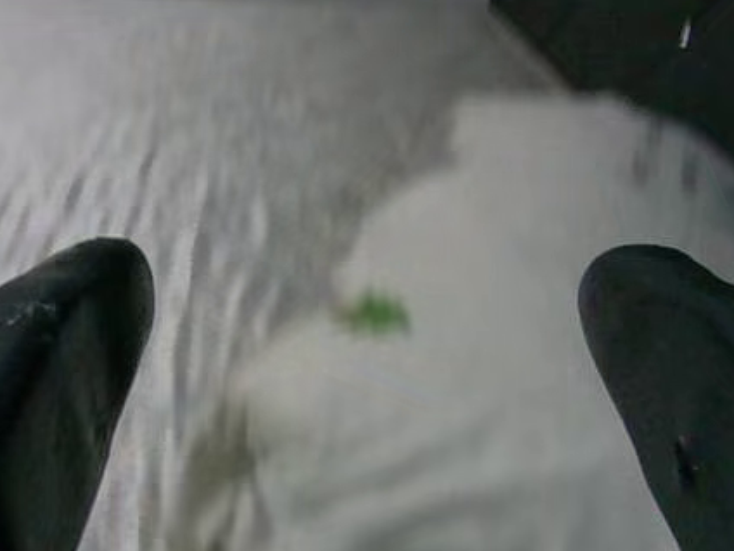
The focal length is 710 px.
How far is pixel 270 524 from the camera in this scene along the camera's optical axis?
42.6 cm

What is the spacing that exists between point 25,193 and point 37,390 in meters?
0.766

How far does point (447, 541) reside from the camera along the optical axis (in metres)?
0.376

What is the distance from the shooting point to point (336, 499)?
1.298 feet

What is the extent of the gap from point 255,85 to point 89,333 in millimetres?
1010

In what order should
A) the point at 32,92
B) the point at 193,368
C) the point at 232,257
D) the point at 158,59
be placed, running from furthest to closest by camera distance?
1. the point at 158,59
2. the point at 32,92
3. the point at 232,257
4. the point at 193,368

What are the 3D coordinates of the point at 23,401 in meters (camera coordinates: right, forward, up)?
(-0.031, 0.062, -0.011)

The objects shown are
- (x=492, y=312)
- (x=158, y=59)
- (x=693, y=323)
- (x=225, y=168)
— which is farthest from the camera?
(x=158, y=59)

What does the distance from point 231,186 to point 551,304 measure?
47.0cm

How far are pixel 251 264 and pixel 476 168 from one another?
0.250 m

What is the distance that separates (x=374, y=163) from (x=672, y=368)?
0.817 m

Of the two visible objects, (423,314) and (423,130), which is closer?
(423,314)

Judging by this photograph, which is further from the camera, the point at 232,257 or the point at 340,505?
the point at 232,257

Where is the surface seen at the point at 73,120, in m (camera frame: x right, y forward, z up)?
(-0.384, 0.885, 0.202)

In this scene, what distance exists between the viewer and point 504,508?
0.370 metres

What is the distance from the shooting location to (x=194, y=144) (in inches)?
34.16

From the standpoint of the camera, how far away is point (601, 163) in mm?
570

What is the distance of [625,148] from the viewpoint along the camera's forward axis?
1.978 feet

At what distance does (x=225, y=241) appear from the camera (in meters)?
0.717

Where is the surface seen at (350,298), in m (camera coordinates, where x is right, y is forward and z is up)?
(-0.011, 0.457, -0.015)

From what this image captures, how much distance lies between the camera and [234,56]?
112.1 centimetres
